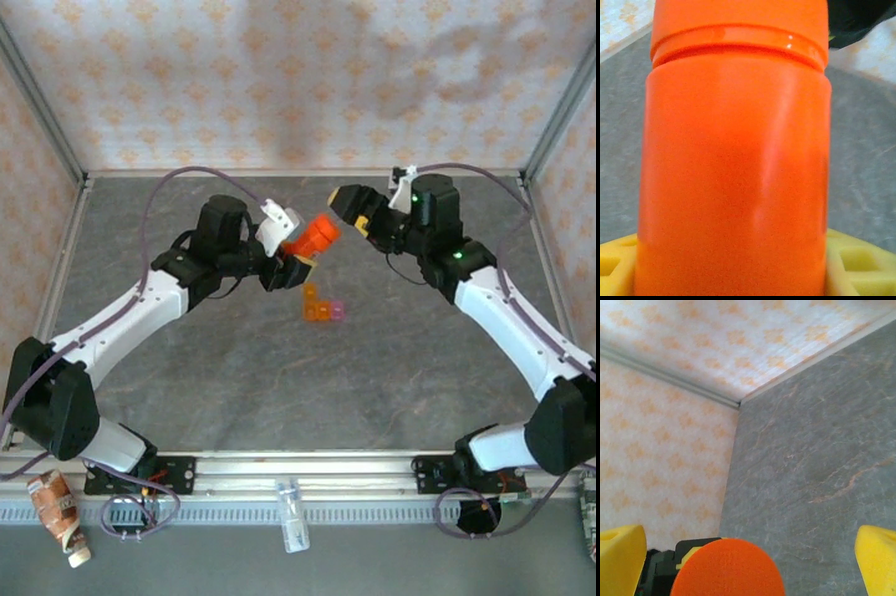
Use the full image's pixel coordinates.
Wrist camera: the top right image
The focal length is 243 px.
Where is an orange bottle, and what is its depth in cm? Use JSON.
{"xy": [732, 172], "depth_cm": 5.1}
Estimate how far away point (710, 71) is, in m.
0.052
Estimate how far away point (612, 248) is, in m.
0.071
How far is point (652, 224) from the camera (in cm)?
5.8
